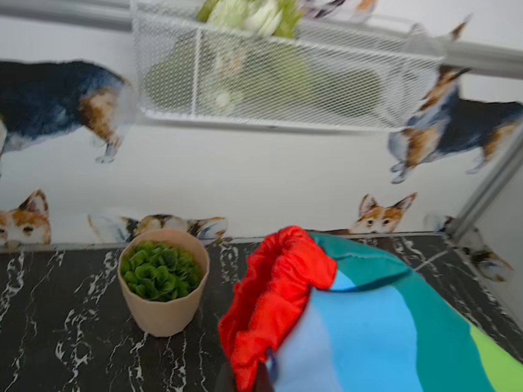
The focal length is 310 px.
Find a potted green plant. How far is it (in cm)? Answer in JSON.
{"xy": [163, 262], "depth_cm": 47.2}
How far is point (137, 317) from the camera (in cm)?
47.7
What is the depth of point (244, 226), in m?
0.712
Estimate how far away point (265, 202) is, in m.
0.675
